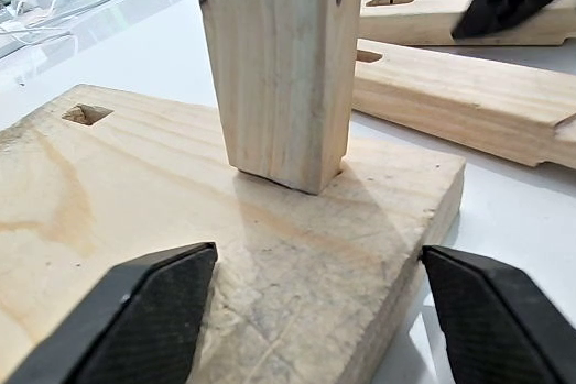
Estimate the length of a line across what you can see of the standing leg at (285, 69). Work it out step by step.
True span ≈ 4.5 cm
Edge pixels: (212, 69), (354, 69)
Span in the image = 354 − 212 = 142 px
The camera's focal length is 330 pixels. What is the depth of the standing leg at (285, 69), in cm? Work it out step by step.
Depth = focal length × true span / span in the image = 330 × 4.5 / 142 = 10.5 cm
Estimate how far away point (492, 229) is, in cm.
12.4
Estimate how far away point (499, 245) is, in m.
0.120
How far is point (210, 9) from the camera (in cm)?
9.4
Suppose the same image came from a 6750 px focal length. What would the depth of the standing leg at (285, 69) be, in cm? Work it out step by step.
Depth = focal length × true span / span in the image = 6750 × 4.5 / 142 = 213.9 cm
